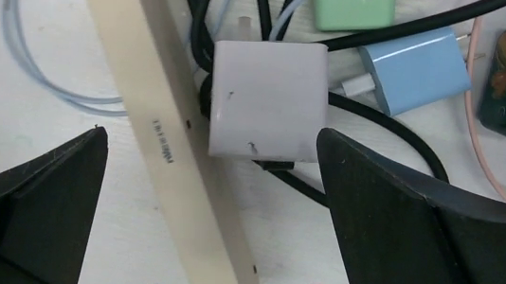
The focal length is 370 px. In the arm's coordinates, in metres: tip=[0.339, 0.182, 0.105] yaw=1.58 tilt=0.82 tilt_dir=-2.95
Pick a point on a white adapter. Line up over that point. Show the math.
White adapter: pixel (269, 91)
Where the gripper would land: (221, 128)
Gap right in the image: about 0.021 m
Gap up in the image: about 0.017 m
Image right, in the arm's axes = (cos(yaw), sin(yaw)) = (cos(1.58), sin(1.58)) = (-0.009, 1.000)
Image up, in the arm's axes = (-sin(yaw), cos(yaw)) = (-1.000, -0.009)
Move = gap right * image right + gap up * image up = 0.021 * (-0.009, 1.000) + 0.017 * (-1.000, -0.009) = (-0.017, 0.021) m
Goal = tip + move = (0.339, 0.182) + (-0.017, 0.021) = (0.322, 0.203) m
Length of the move = sqrt((-0.017)^2 + 0.021^2) = 0.027 m
Already lined up (within 0.02 m)? 0.027 >= 0.02, so no
